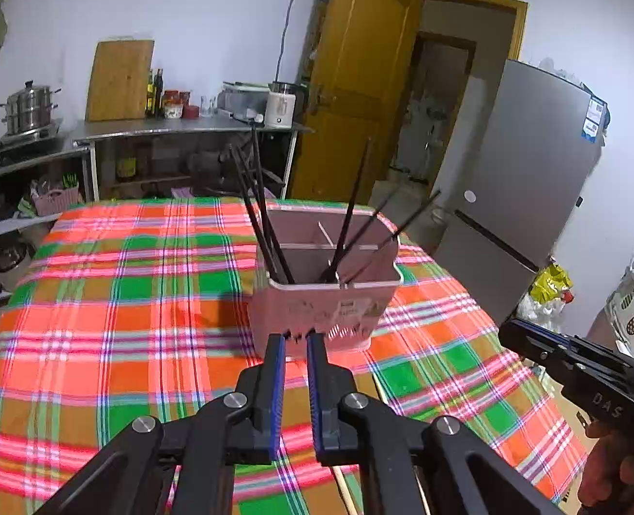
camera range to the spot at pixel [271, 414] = 75 mm.
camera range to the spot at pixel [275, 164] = 1719 mm.
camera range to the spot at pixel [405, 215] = 2814 mm.
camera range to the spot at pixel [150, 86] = 1185 mm.
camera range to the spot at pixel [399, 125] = 3328 mm.
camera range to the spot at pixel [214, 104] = 1498 mm.
